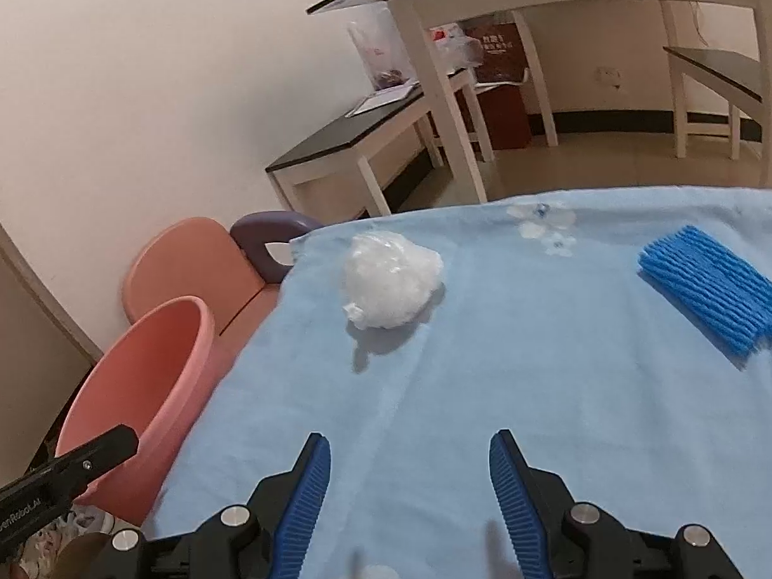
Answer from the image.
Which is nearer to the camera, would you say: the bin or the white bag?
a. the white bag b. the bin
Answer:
a
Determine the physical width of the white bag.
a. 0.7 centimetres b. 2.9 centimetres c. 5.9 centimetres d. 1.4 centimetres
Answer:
c
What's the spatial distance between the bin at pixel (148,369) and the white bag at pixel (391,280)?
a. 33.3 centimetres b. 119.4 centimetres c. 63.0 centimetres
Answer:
a
